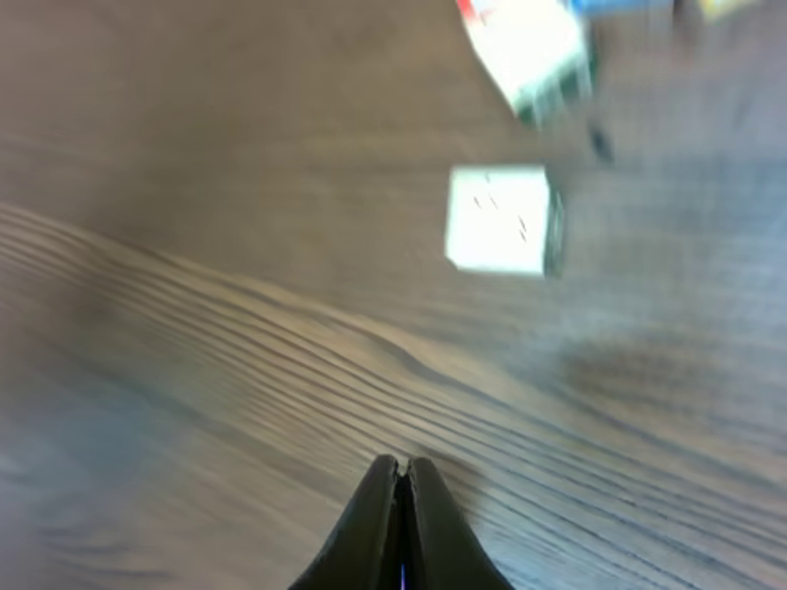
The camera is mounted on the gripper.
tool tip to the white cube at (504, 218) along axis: 99 millimeters
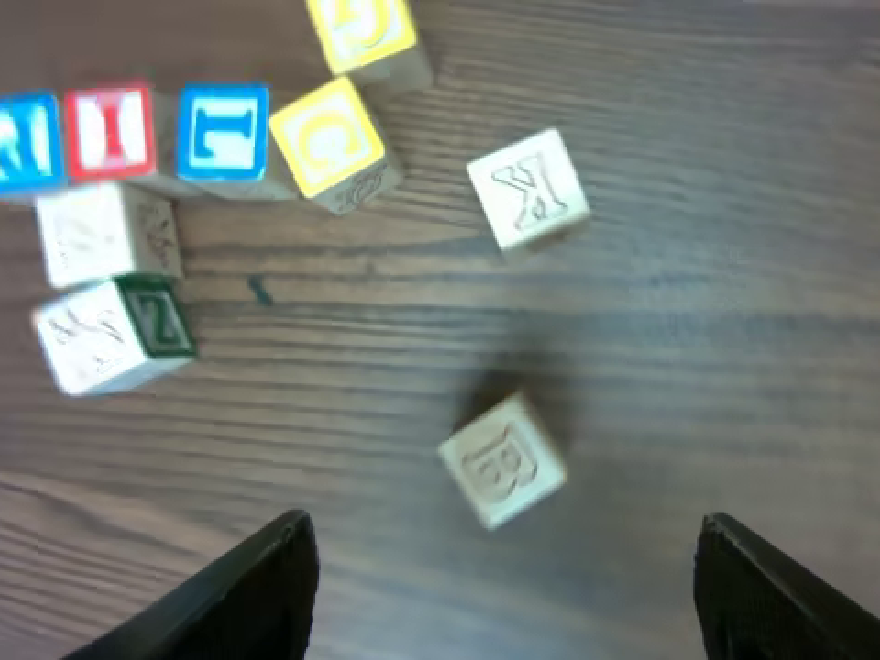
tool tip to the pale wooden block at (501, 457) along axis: 77 millimeters
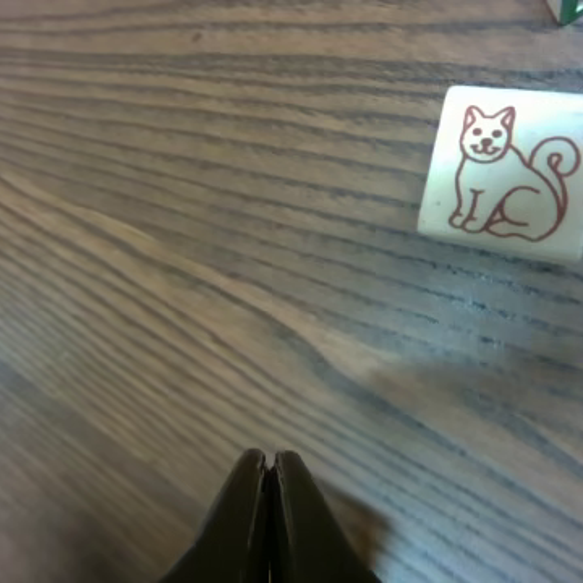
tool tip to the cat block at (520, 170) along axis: 25 millimeters
